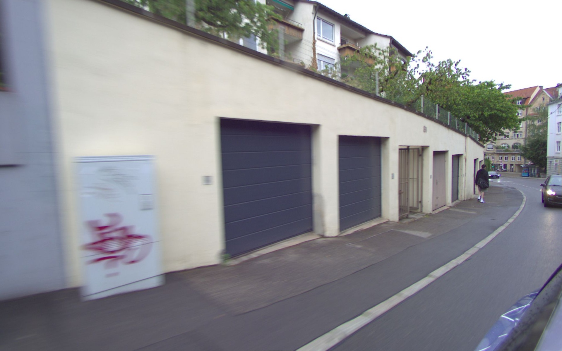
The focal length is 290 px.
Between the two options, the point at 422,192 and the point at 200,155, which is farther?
the point at 422,192

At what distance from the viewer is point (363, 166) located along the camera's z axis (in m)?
7.72

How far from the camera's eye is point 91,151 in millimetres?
3354

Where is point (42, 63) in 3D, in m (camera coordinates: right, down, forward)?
(-2.45, -1.10, 3.04)

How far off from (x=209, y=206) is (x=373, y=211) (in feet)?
17.4

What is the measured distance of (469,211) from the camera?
10781 mm

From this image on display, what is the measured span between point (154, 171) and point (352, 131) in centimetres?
478

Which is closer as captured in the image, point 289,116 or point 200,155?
point 200,155

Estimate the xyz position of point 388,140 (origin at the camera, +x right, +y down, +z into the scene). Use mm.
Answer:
(3161, -854, 8242)

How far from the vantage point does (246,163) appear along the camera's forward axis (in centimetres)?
504

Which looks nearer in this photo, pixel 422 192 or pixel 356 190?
pixel 356 190

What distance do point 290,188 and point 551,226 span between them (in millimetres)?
8019

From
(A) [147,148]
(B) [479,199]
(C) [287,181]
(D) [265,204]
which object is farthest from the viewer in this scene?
(B) [479,199]

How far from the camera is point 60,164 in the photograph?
123 inches

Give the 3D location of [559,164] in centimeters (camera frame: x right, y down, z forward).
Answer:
(5390, -134, 5546)

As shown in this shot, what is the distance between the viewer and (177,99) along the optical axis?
13.2ft

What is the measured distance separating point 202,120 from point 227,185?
110cm

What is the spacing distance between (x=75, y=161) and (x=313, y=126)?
4413 millimetres

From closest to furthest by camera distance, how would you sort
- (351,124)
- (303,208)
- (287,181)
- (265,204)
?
(265,204), (287,181), (303,208), (351,124)

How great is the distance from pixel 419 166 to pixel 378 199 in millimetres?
3156

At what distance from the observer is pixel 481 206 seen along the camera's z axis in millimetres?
12496

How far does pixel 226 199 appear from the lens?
187 inches

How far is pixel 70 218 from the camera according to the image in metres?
3.21
